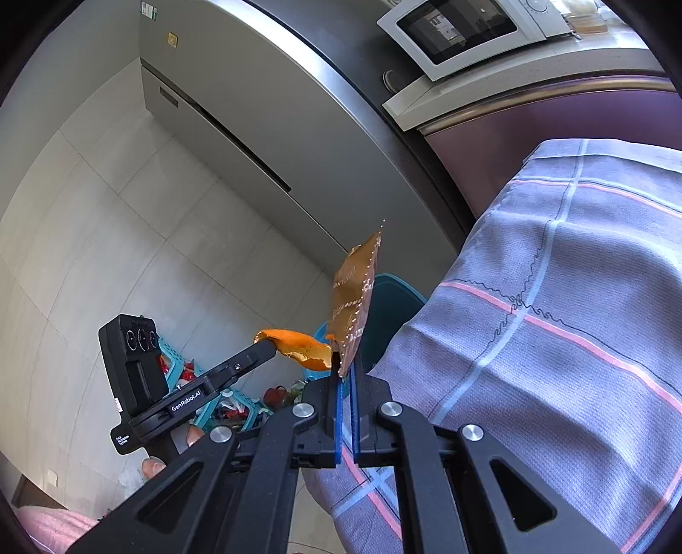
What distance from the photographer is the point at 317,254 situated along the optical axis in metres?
1.344

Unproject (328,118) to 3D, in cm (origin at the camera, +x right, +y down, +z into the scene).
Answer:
(-3.3, -40.1, 49.6)

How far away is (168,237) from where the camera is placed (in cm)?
108.4

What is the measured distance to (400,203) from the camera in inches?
25.29

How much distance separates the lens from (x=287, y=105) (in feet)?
1.677

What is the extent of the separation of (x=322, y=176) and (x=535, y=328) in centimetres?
72.0

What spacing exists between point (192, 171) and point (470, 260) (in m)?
1.399

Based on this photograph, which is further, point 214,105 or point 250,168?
point 250,168

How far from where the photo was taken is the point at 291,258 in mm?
1434

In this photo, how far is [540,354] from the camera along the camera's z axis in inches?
4.70

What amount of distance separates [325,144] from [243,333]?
1.072 meters

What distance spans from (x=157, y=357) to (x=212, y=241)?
3.787ft

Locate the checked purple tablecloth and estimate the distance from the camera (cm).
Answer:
[554, 324], 12.2 cm

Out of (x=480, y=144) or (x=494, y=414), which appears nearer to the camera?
(x=494, y=414)

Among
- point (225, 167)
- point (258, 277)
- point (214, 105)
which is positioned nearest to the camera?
point (214, 105)

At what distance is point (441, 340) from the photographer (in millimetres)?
180

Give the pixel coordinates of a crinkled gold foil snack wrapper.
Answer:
[355, 298]

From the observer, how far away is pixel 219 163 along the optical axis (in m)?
1.004

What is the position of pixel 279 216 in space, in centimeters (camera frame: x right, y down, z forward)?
(-29.9, -37.0, 117.4)
